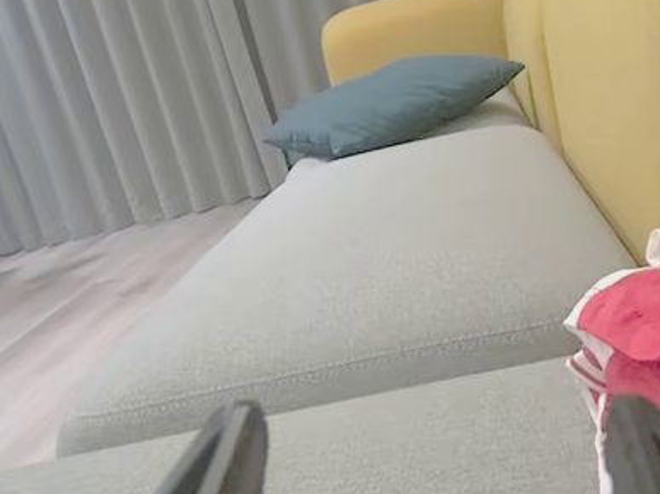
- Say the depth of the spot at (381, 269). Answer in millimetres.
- 823 millimetres
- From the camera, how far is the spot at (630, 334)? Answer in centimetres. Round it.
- 29 centimetres
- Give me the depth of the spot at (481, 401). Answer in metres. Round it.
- 0.45 metres
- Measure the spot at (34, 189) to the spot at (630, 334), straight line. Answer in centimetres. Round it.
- 423 centimetres
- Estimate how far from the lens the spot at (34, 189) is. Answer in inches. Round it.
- 167 inches
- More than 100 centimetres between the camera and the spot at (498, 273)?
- no
